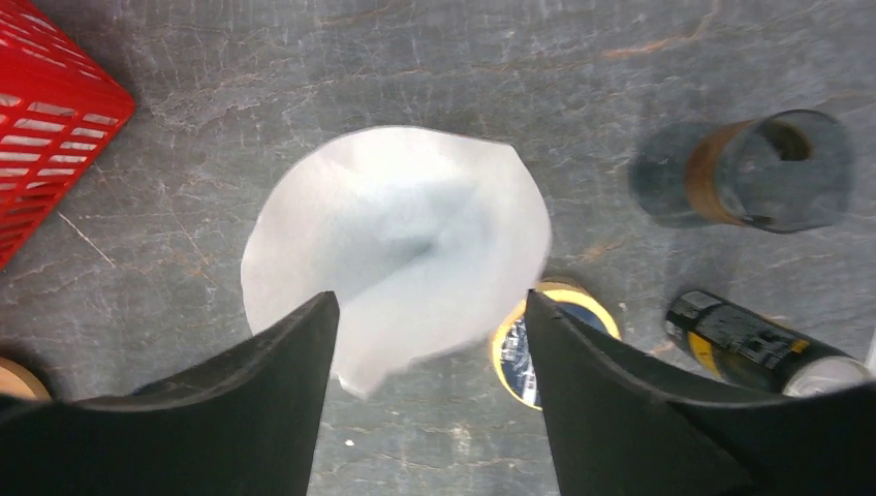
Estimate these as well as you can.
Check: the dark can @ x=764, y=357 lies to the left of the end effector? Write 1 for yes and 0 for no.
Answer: 0
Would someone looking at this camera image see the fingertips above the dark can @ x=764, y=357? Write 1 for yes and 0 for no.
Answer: 1
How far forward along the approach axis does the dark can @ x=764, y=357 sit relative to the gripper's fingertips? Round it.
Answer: 4 cm
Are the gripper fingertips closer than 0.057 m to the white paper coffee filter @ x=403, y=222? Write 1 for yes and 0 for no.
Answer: 1
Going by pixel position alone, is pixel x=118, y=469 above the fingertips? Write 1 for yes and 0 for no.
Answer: 0
